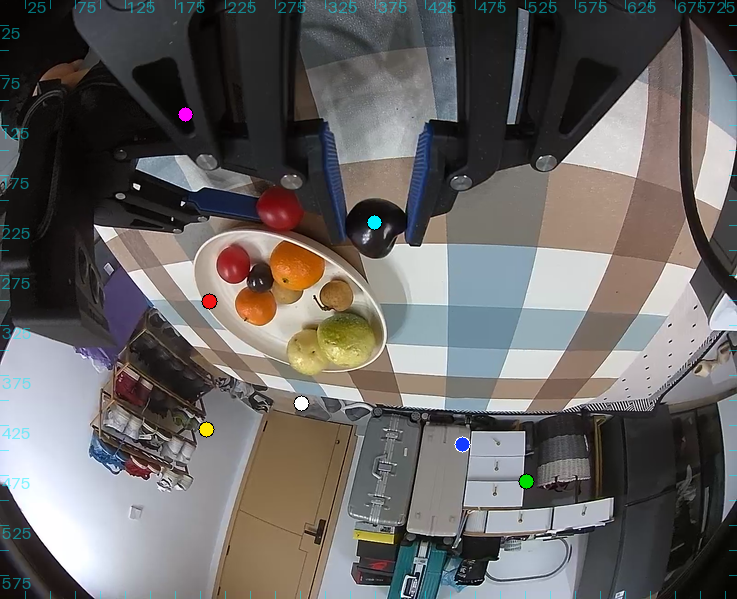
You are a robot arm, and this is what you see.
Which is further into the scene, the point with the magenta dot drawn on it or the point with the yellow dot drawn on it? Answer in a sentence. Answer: The point with the yellow dot drawn on it, I'd say.
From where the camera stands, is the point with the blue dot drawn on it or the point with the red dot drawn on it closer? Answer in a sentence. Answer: That's the point with the red dot drawn on it.
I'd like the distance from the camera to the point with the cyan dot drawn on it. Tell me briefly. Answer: Roughly 0.4 feet from the viewpoint.
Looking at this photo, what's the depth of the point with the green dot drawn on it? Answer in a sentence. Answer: It's about 5.0 feet away.
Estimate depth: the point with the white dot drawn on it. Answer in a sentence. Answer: I'd estimate 7.2 feet.
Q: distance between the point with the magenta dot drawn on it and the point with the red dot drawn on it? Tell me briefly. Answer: 0.9 feet or so.
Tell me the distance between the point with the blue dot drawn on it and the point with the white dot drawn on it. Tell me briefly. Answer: About 4.3 feet apart.
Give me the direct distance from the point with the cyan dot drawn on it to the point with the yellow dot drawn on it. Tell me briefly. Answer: 8.4 feet
